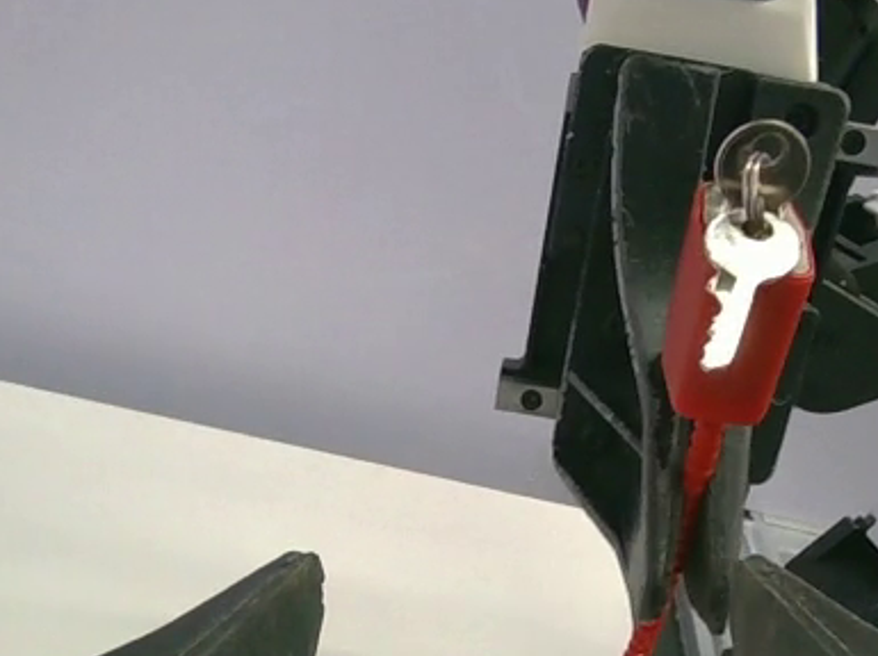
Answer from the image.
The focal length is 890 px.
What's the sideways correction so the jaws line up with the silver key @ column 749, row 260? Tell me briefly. 36 mm right.
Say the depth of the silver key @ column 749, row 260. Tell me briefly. The camera is 140 mm from the silver key @ column 749, row 260.
